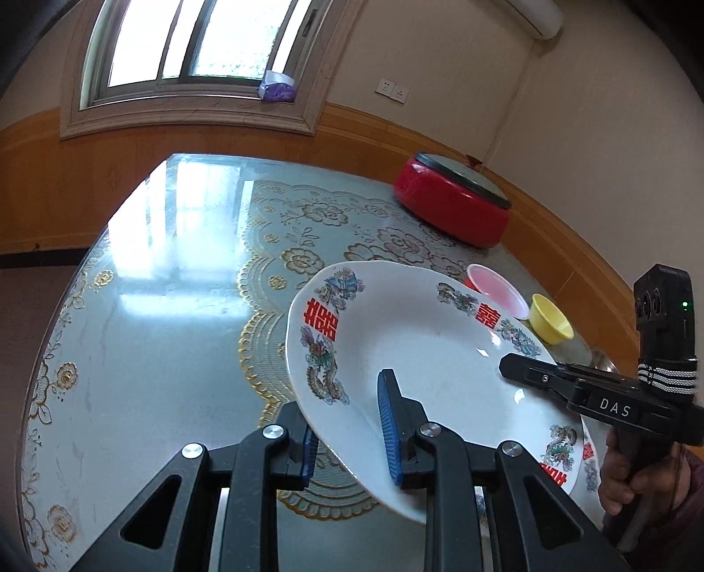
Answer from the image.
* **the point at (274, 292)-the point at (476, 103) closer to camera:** The point at (274, 292)
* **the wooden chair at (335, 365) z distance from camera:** Wooden chair not found
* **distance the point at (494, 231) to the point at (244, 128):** 111.9 cm
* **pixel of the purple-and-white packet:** (276, 88)
